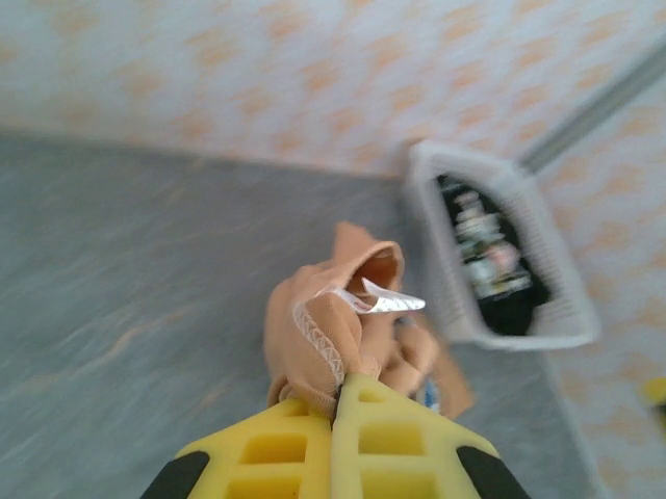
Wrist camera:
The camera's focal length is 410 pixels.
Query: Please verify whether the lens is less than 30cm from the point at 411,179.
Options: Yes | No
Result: No
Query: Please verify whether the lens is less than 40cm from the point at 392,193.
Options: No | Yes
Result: No
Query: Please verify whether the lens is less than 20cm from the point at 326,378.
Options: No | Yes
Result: Yes
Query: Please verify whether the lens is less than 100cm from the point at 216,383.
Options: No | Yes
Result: Yes
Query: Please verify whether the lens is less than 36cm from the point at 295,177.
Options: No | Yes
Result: No
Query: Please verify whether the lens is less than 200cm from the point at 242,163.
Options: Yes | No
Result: Yes
